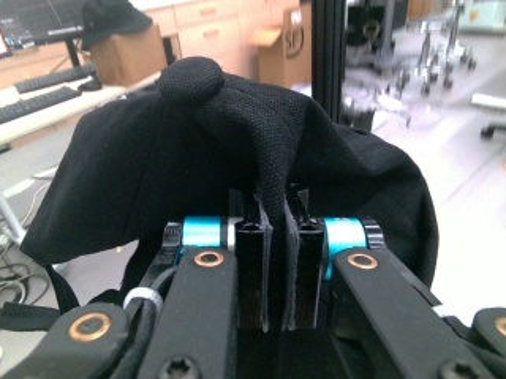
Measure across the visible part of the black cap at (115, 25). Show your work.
Physical span ~ 23.4 cm
Endpoints: (84, 25), (149, 25)
Apparent span = 149 - 84 = 65 px
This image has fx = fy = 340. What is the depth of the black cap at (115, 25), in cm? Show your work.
Depth = focal length * physical span / apparent span = 340 * 23.4 / 65 = 122.4 cm
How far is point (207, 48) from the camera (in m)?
2.67
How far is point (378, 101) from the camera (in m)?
2.58
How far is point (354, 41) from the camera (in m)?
3.49
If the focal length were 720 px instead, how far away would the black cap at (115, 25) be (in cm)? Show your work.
Depth = focal length * physical span / apparent span = 720 * 23.4 / 65 = 259.2 cm
